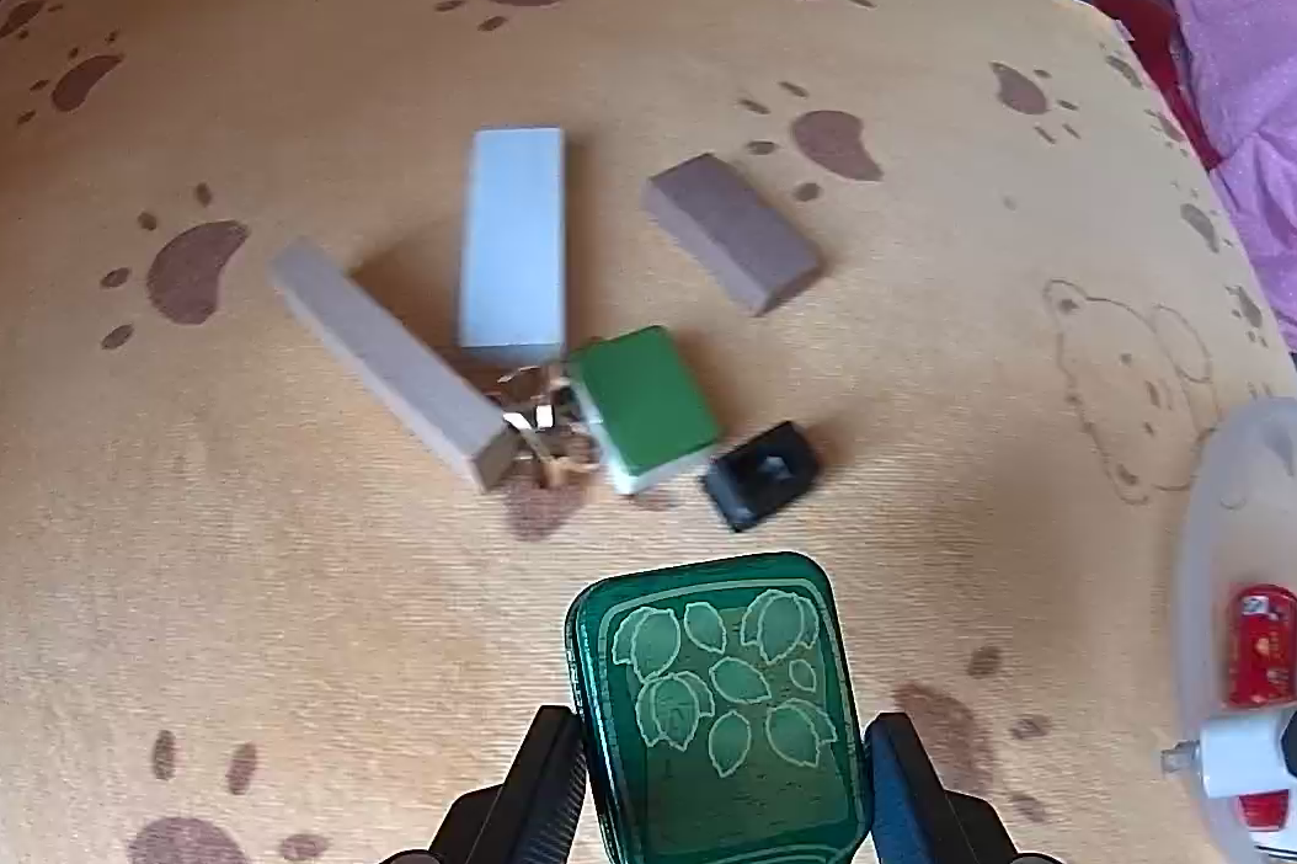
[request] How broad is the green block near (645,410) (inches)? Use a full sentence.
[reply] The physical width of the green block near (645,410) comes out to 1.2in.
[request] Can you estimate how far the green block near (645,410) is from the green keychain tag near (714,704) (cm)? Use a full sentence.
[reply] From the green keychain tag near (714,704) to the green block near (645,410) it is 10.8cm.
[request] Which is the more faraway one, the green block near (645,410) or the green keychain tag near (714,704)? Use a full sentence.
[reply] Between the green block near (645,410) and the green keychain tag near (714,704), the greater distance from the camera belongs to the green block.
